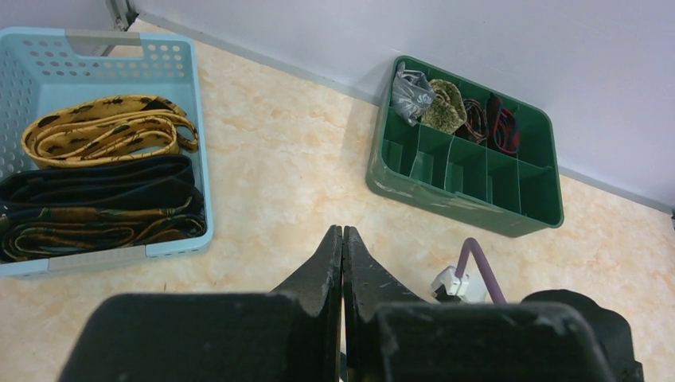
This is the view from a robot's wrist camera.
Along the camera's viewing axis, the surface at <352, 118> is 59 centimeters out.
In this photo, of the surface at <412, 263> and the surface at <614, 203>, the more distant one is the surface at <614, 203>.
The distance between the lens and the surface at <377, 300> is 8 centimeters.
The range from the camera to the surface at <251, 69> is 57 centimeters.
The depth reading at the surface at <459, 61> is 56 centimeters.
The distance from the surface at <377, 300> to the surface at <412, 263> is 45 centimeters.
